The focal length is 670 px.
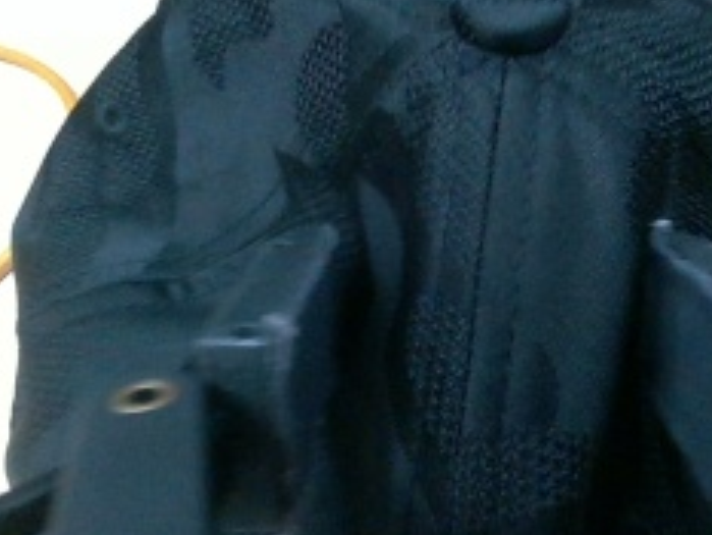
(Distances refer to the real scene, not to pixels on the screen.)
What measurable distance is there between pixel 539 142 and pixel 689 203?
25mm

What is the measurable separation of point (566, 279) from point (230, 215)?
49 millimetres

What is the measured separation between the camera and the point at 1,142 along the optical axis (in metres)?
0.259

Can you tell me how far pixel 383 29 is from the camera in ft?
0.287

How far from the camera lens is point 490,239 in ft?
0.265

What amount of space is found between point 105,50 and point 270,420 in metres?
0.263

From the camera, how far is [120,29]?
0.298 m

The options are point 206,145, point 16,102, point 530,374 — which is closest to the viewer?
point 530,374

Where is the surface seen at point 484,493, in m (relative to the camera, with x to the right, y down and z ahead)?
(0.016, 0.028, 0.081)

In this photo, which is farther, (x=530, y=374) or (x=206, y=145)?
(x=206, y=145)

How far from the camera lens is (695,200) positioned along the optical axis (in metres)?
0.088

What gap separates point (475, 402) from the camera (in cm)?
8.1

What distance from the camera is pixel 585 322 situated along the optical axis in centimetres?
8.1

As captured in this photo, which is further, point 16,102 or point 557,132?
point 16,102

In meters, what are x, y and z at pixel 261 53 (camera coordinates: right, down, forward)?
(-0.013, -0.031, 0.097)

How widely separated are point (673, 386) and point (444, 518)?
33 millimetres

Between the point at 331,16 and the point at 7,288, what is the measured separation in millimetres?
170

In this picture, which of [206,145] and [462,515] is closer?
[462,515]

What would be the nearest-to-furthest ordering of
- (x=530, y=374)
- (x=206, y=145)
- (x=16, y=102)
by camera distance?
(x=530, y=374)
(x=206, y=145)
(x=16, y=102)

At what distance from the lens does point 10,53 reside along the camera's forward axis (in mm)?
291

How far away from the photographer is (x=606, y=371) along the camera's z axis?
8.1cm

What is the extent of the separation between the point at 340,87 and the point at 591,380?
51 millimetres

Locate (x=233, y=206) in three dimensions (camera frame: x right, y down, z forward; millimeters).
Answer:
(-17, -9, 99)
